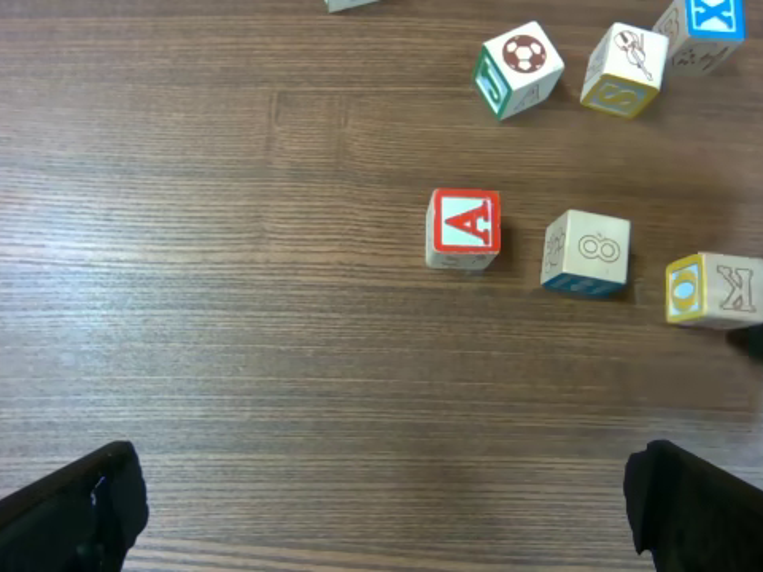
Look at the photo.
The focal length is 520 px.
If this image had been mistakenly mirrored left-to-right, on which side of the yellow-sided cube near <716, 293> would the ball cube near <585, 267> appear, right or left?
[A] right
[B] left
A

From the camera's view, does putting your hand on the left side of the ball cube near <585, 267> and pushing move the ball cube near <585, 267> toward the blue-edged cube near <701, 24>?
[A] yes
[B] no
A

If someone said the camera shows the yellow-sided cube near <716, 293> on the gripper's right, would you agree or disagree?
[A] agree
[B] disagree
A

If the hand sits mid-frame, which side of it, left or right, has more room to spare because of the blue-edged cube near <701, 24>?
[A] right
[B] left
B

